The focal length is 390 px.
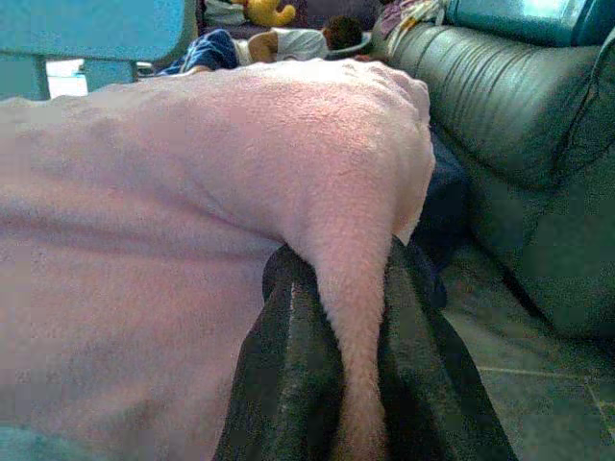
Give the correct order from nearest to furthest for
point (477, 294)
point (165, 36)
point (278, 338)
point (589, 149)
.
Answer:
1. point (278, 338)
2. point (165, 36)
3. point (589, 149)
4. point (477, 294)

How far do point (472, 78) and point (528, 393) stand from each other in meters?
0.563

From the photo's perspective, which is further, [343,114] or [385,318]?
[343,114]

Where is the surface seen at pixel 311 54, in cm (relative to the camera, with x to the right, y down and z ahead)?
(1.0, -45.0, 100.3)

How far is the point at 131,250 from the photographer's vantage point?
0.344 feet

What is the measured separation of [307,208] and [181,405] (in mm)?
53

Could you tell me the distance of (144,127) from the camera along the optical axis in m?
0.115

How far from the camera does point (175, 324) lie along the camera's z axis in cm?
9.5

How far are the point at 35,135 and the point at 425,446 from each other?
147mm

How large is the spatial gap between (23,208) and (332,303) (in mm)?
98

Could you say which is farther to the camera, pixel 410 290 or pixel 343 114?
pixel 343 114

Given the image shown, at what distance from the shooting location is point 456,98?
0.781 metres

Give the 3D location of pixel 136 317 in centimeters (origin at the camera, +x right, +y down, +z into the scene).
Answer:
(-4.1, 2.1, 9.4)

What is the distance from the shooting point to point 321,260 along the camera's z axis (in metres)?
0.067

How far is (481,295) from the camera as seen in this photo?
777 mm

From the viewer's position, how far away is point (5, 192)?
0.113 metres

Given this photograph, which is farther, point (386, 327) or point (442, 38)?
point (442, 38)

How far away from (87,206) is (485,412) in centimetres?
10.6

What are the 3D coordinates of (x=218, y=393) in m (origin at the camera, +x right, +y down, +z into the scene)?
(-0.020, 0.037, 0.087)

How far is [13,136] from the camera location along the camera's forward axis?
0.134 meters

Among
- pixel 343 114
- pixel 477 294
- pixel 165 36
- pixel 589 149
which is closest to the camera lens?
pixel 343 114

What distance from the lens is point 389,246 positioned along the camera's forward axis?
0.227ft

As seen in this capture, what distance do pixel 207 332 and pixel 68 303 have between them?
3.5cm
